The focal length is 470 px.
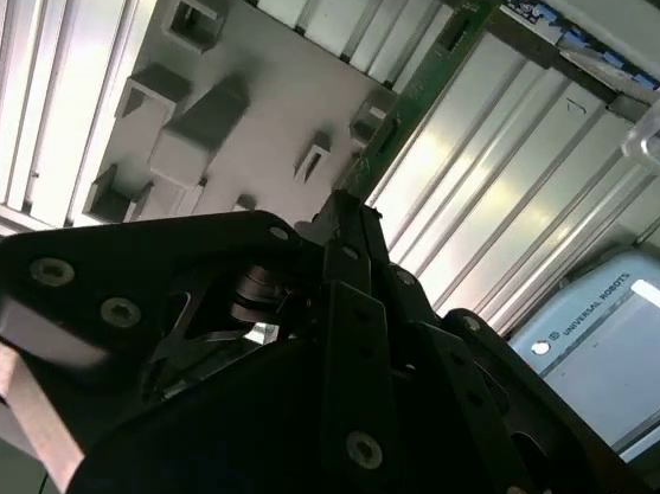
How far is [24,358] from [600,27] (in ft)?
0.749

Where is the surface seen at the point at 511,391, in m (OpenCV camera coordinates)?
(0.041, 0.033, 0.107)

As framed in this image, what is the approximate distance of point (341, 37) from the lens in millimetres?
353

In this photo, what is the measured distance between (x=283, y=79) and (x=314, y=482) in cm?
34.3

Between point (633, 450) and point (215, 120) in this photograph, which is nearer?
point (215, 120)

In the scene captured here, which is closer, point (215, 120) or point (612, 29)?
point (612, 29)

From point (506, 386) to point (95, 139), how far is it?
0.397m

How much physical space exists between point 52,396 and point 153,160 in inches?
8.11

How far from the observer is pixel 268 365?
79 mm

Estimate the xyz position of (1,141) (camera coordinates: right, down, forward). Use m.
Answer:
(-0.286, -0.092, 0.399)

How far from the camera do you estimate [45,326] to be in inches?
2.59

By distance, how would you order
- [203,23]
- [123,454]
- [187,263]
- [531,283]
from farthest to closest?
1. [531,283]
2. [203,23]
3. [187,263]
4. [123,454]

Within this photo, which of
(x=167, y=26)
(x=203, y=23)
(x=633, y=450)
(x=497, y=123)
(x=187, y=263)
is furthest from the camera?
(x=633, y=450)

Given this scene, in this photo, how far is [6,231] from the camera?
44.4cm

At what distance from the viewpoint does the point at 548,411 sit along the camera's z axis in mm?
101

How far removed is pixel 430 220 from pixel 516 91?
12.8 cm

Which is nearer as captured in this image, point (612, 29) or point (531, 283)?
point (612, 29)

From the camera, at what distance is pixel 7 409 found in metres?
0.076

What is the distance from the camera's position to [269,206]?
419mm

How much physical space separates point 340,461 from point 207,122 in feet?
0.882

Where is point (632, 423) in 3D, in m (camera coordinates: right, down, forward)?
(0.341, 0.199, 0.531)

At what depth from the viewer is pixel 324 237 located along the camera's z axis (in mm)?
139

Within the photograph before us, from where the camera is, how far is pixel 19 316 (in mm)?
66
